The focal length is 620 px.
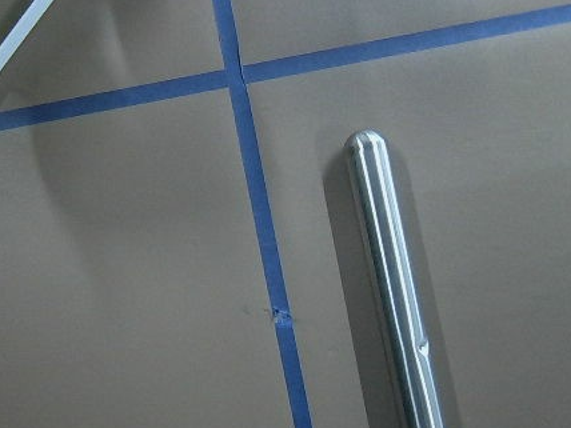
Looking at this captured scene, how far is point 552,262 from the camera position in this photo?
353 millimetres

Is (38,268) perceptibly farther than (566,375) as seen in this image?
No

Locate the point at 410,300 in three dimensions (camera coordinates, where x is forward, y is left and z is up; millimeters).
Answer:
(329, -66, -46)

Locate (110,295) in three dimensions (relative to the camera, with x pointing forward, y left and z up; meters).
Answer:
(0.334, 0.096, -0.045)

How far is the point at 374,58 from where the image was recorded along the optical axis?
1.140ft

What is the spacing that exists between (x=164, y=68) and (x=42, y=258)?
12.3 centimetres

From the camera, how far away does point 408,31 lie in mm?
349

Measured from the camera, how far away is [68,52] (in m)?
0.334

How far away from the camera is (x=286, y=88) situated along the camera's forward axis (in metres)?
0.343

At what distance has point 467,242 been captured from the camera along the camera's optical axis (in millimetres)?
350

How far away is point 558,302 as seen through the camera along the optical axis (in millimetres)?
353

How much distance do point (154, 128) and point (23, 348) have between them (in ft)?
0.460

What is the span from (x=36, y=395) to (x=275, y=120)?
20.0cm

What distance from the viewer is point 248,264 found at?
0.340 m

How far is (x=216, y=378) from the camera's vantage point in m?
0.338

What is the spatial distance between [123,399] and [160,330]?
44 millimetres

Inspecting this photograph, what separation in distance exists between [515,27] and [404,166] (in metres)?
0.097

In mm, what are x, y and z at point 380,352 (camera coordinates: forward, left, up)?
(345, -53, -78)

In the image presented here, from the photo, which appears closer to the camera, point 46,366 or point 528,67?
point 46,366

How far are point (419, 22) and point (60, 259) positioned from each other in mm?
234

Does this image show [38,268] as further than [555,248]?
No
